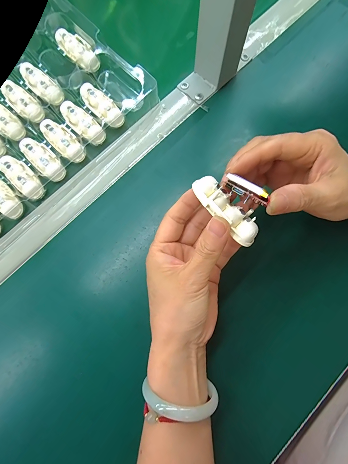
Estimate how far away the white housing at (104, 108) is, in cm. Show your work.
Endpoints: (81, 85), (122, 125)
Actual size ≈ 6.7 cm
Size in pixels = √((122 - 81)² + (125 - 85)²) = 57 px
Focal length ≈ 250 px
Depth = focal length · actual size / size in pixels = 250 · 6.7 / 57 = 29.4 cm
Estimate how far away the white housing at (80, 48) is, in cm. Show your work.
Endpoints: (55, 31), (99, 68)
Actual size ≈ 6.9 cm
Size in pixels = √((99 - 55)² + (68 - 31)²) = 57 px
Depth = focal length · actual size / size in pixels = 250 · 6.9 / 57 = 30.3 cm
